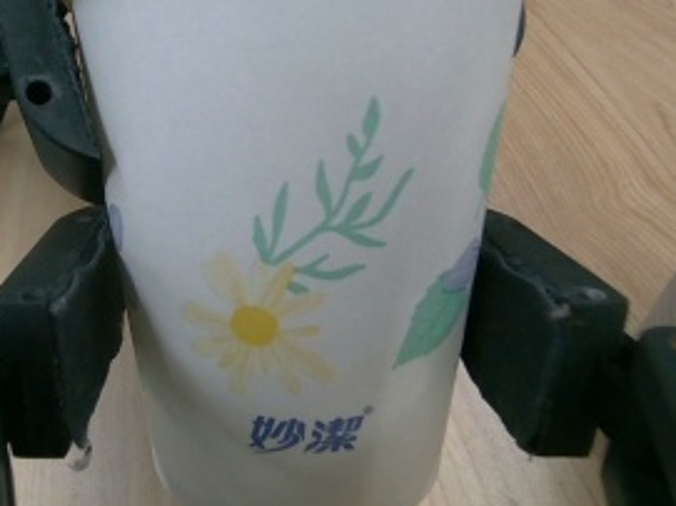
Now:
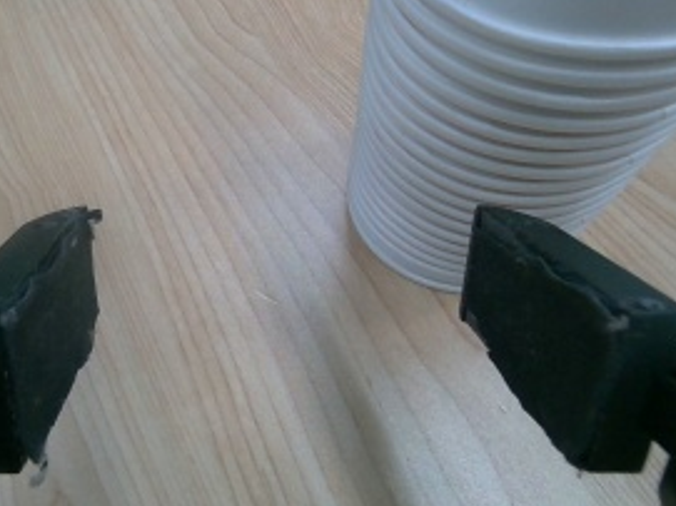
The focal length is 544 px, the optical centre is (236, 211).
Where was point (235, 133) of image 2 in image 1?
hidden
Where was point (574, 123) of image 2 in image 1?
out of view
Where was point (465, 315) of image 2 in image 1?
on the gripper
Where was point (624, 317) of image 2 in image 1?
on the gripper
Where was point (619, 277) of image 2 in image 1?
on the gripper
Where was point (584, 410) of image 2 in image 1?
on the gripper
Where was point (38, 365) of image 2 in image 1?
on the gripper
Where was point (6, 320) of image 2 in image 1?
on the gripper
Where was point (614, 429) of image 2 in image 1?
on the gripper
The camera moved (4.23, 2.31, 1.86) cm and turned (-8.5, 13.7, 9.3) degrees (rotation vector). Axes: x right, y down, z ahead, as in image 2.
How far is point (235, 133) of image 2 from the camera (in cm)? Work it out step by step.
In image 1: hidden, so can't triangulate
Estimated depth ≈ 21.1 cm
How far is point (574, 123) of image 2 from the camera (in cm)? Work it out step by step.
In image 1: out of view, so can't triangulate
Estimated depth ≈ 9.9 cm
